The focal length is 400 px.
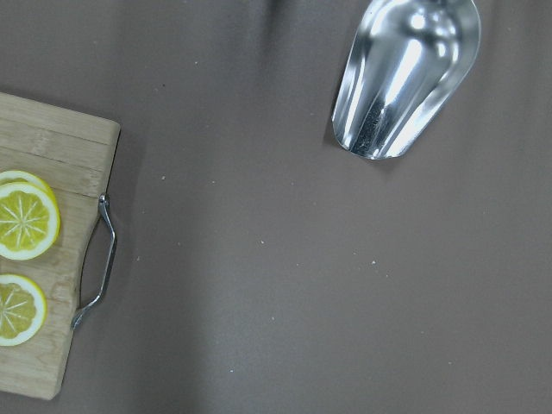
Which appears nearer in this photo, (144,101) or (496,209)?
(144,101)

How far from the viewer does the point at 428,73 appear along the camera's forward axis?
0.332 metres

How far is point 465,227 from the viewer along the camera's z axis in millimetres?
368

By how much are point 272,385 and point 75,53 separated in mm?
338

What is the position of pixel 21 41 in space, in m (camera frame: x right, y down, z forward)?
(-0.214, -0.138, 0.333)

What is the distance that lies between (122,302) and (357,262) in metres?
0.212

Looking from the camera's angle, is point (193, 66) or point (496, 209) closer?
point (193, 66)

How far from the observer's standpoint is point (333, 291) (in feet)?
1.188

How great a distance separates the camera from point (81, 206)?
32.7 cm

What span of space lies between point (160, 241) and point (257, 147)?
119 millimetres

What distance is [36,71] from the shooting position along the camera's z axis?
13.19 inches

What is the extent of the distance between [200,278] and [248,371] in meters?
0.095

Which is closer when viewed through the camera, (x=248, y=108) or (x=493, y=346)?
(x=248, y=108)

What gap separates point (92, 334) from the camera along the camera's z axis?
1.144ft

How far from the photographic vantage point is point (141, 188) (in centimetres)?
34.6

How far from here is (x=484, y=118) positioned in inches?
14.32

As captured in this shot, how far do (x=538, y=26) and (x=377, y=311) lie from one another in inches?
11.84

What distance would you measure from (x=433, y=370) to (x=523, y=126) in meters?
0.241

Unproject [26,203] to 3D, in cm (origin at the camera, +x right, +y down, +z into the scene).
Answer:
(-19.4, -0.1, 30.8)

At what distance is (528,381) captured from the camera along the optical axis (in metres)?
0.379

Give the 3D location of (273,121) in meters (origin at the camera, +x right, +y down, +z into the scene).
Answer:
(-0.003, -0.075, 0.351)
